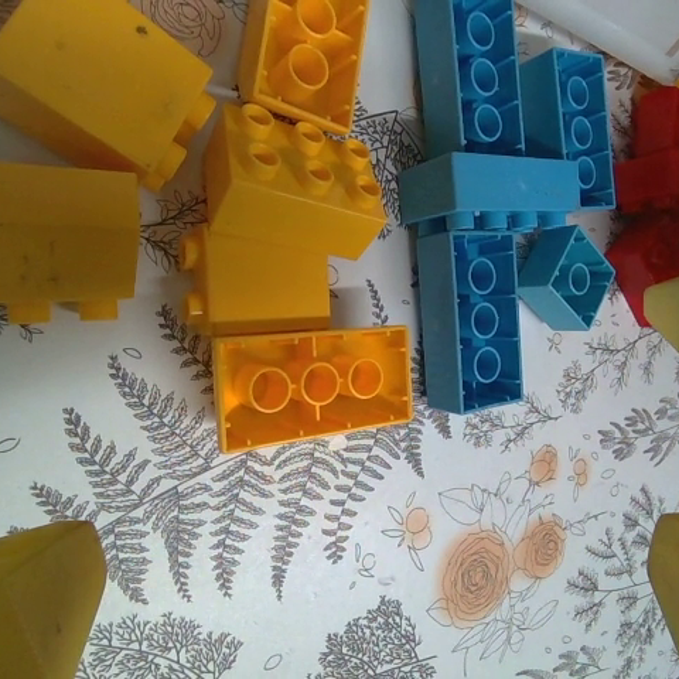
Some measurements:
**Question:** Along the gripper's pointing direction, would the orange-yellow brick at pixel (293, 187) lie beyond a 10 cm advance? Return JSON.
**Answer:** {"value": false}

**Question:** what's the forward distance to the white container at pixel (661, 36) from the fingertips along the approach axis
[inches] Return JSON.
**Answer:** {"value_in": 7.6}

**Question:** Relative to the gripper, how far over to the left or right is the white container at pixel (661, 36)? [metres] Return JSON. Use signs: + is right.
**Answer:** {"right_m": 0.122}

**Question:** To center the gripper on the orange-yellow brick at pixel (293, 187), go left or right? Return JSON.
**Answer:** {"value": "left"}

